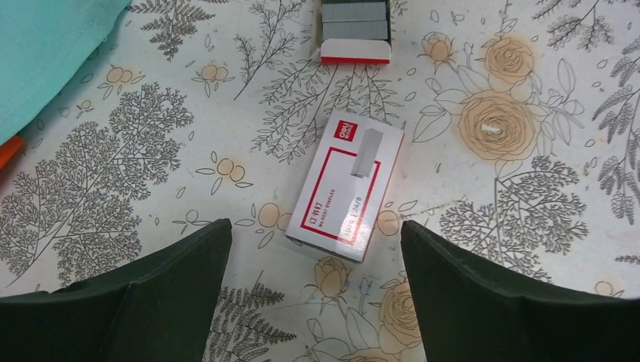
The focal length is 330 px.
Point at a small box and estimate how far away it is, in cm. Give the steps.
Pixel: (334, 216)
Edge pixels: (323, 248), (370, 119)
Apparent span = sqrt((370 - 323)^2 + (248 - 119)^2) = 137 px
Actual span: about 6.7 cm
Distance from the camera = focal length * actual span / apparent span = 330 * 6.7 / 137 = 16.1 cm
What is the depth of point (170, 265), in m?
0.090
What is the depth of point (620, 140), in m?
0.163
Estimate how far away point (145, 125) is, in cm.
18.7
